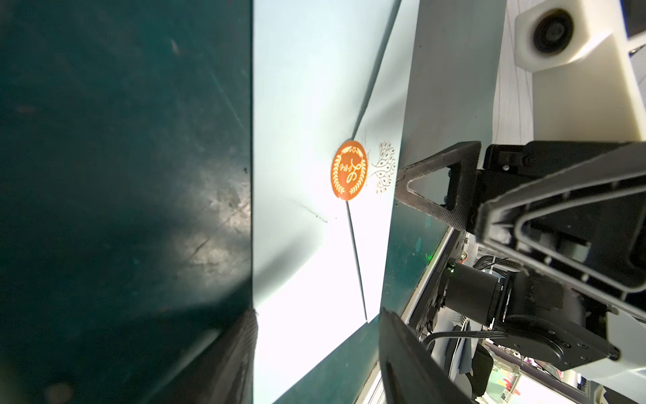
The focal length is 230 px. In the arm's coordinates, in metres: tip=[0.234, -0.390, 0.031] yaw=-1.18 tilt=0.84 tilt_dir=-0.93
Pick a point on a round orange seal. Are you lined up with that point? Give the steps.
Round orange seal: at (349, 170)
Going straight down, the gripper lands at: (286, 296)
Offset right in the image ≈ 0.046 m
Offset up in the image ≈ 0.052 m
Image right, in the arm's axes = (cos(yaw), sin(yaw)) = (cos(-1.18), sin(-1.18)) = (0.381, -0.925)
Image up, in the arm's axes = (-sin(yaw), cos(yaw)) = (0.925, 0.381)
Move = offset right × image right + offset up × image up = 0.046 × (0.381, -0.925) + 0.052 × (0.925, 0.381) = (0.066, -0.023) m
Goal = tip + move = (0.234, -0.390) + (0.066, -0.023) = (0.300, -0.413) m
Distance to move = √(0.066² + (-0.023)²) = 0.070 m
Lined up (within 0.02 m)? 0.070 ≥ 0.02, so no
